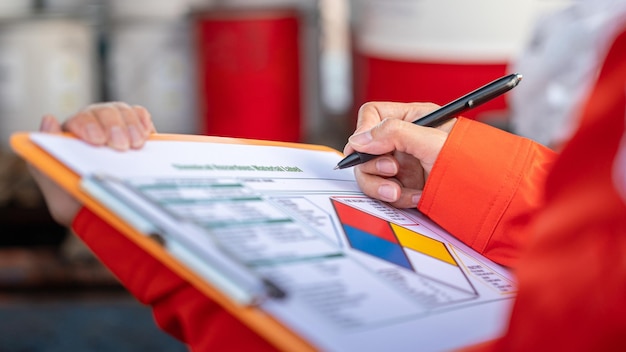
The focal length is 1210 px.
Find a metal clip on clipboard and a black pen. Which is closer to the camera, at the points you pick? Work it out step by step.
Metal clip on clipboard: pixel (183, 241), depth ≈ 61.6 cm
Black pen: pixel (449, 111), depth ≈ 82.7 cm
Compare the depths: 61.6 < 82.7
Closer to the camera: metal clip on clipboard
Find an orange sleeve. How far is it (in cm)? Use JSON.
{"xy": [486, 188], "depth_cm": 78.4}
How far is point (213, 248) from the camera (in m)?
0.61
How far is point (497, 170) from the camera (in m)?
0.79
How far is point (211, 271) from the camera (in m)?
0.61
